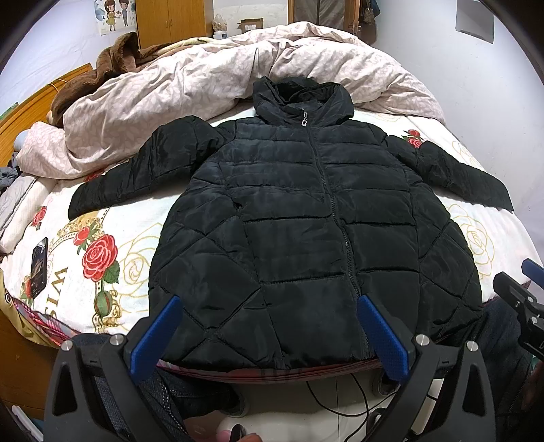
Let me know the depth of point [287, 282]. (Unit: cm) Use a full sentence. In this image, the depth of point [287, 282] is roughly 24.2 centimeters.
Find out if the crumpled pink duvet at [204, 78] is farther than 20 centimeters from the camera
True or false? true
